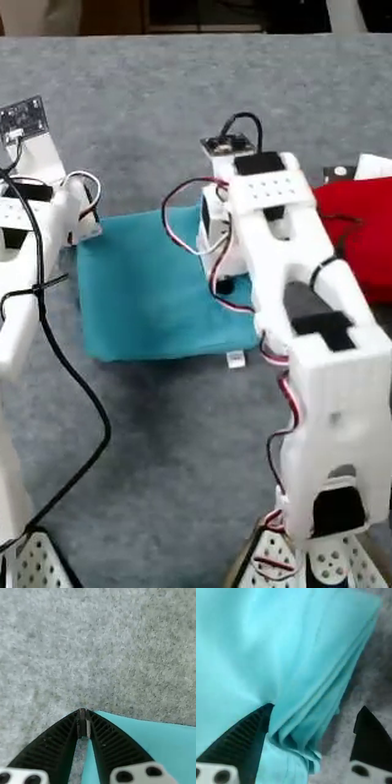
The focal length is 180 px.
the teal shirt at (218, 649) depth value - 10.0 centimetres
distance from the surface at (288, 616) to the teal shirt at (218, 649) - 4.3 centimetres
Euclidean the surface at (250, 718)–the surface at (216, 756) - 3.0 centimetres
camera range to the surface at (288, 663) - 10.2 centimetres
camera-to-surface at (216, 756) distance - 8.4 centimetres
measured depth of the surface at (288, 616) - 8.5 centimetres
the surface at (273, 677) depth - 11.0 centimetres
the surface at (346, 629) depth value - 8.5 centimetres
